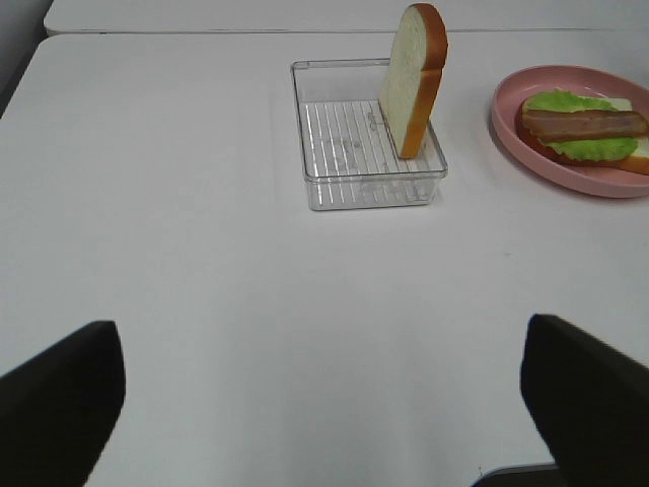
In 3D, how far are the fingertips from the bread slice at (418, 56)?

40.0cm.

